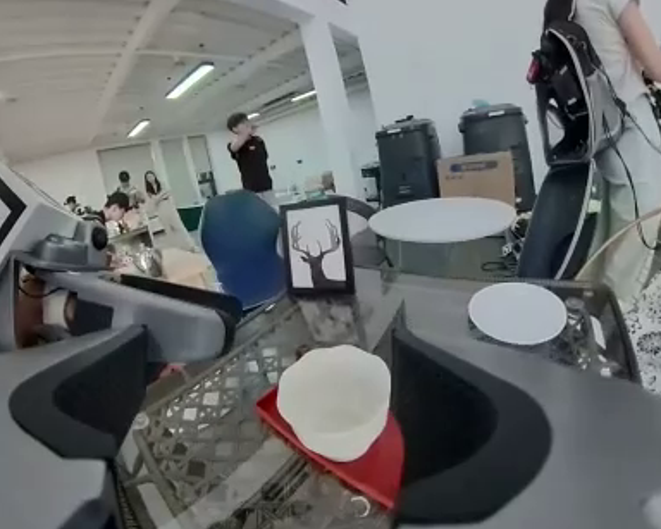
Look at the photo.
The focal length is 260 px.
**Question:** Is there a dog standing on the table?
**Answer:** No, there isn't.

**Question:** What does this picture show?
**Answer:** A gripper reaches over a glass table holding several household items, with people and bins in the room behind.

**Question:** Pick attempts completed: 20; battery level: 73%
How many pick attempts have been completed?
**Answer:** 20 pick attempts have been completed.

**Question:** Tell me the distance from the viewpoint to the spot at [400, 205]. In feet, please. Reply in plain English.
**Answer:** About 3.6 feet from the camera.

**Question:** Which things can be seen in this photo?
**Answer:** White cup, red tray, framed deer picture, white plate, blue chair, dark bins, cardboard box, people

